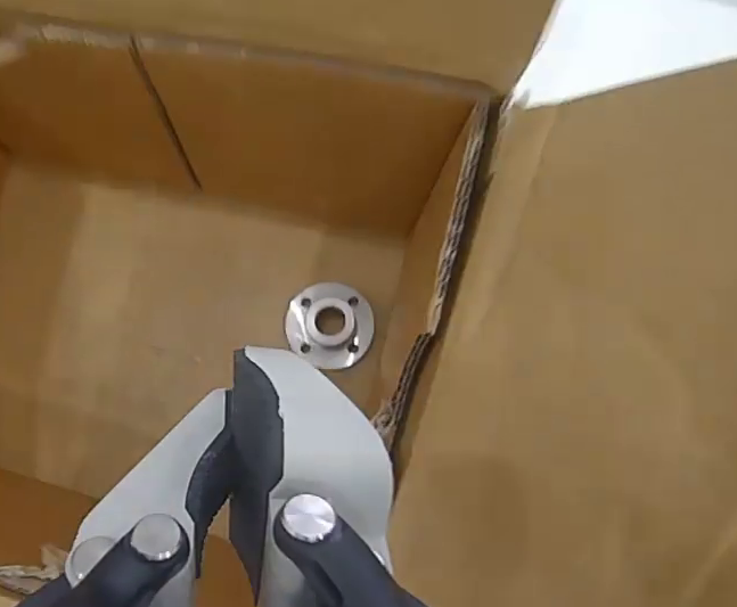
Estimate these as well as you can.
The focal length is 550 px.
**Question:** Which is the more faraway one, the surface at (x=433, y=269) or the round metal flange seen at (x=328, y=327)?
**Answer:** That's the round metal flange seen at (x=328, y=327).

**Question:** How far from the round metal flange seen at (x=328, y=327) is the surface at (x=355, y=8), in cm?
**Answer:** Approximately 19.6 cm.

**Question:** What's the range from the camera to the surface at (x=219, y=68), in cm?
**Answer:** Somewhere near 22.8 cm.

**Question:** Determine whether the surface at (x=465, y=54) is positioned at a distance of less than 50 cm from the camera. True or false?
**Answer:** True.

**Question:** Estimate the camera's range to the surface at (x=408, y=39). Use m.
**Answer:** Around 0.211 m.

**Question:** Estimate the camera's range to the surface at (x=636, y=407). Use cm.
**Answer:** It's about 16.4 cm away.

